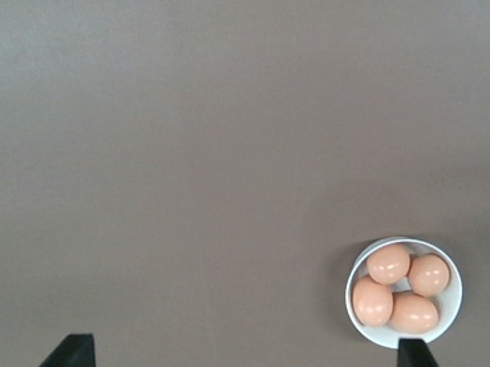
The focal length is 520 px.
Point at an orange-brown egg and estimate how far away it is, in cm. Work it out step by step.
Pixel: (416, 313)
Edge pixels: (393, 310), (438, 316)
Apparent span = √((438 - 393)² + (316 - 310)²) = 45 px
Physical span ≈ 4.5 cm
Depth = focal length × physical span / apparent span = 520 × 4.5 / 45 = 52.0 cm
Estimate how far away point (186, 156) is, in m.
0.54
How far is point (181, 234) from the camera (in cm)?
55.7
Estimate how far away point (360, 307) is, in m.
0.52
